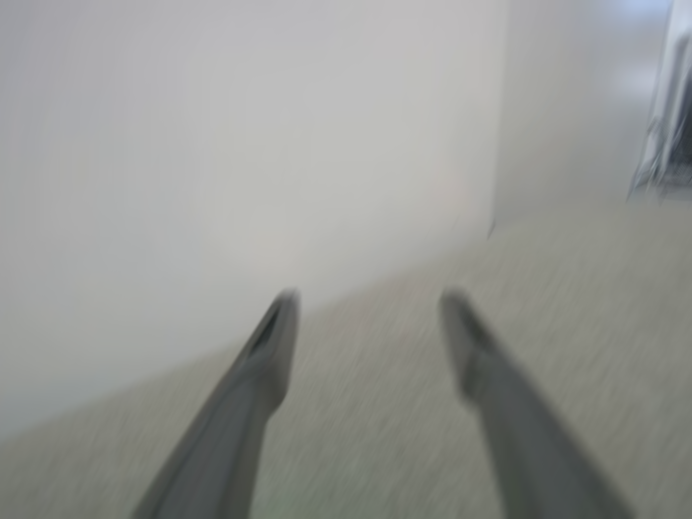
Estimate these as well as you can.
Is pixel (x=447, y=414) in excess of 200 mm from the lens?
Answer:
no
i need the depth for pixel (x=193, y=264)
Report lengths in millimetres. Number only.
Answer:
364
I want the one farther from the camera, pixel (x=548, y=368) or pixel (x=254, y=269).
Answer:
pixel (x=254, y=269)
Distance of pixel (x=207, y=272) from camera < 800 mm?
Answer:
yes
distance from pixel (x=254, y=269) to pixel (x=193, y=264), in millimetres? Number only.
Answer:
64
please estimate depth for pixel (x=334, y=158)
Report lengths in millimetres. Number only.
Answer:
417
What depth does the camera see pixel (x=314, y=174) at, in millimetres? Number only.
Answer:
410
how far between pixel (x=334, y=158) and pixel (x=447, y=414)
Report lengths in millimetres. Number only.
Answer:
322
